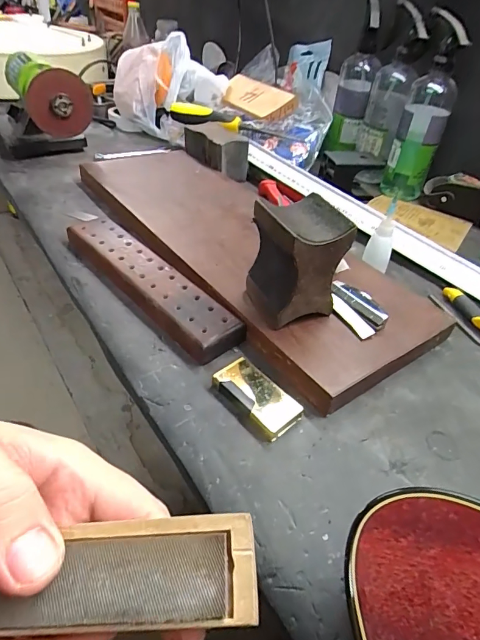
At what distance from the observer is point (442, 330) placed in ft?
1.224

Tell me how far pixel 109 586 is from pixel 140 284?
0.292m

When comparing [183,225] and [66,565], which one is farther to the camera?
[183,225]

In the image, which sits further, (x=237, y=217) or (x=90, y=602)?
(x=237, y=217)

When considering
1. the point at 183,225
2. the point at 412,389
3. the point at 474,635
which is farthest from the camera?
the point at 183,225

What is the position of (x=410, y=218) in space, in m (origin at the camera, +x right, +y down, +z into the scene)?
(0.245, -0.146, 0.590)

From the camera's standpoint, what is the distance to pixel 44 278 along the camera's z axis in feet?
5.225

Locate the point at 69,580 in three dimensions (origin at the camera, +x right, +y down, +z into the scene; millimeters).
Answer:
(-57, 87, 137)

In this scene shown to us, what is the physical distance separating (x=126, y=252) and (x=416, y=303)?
301 mm

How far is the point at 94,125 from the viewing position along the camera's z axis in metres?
0.780

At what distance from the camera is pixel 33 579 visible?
12.8 cm

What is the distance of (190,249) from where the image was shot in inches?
17.74

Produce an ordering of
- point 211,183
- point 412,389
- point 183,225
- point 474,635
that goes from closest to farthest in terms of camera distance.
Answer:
point 474,635
point 412,389
point 183,225
point 211,183

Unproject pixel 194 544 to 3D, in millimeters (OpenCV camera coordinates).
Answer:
(-16, 78, 142)

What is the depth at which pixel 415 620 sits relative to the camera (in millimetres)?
130

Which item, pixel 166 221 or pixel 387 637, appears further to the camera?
pixel 166 221

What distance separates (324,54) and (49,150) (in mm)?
509

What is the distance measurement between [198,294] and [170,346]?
0.058 metres

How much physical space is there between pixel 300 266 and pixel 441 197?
0.424m

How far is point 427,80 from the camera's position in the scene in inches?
22.28

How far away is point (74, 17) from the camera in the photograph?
145.4 centimetres

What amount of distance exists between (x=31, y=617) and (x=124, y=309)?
28.9 cm

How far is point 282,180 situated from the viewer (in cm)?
61.0
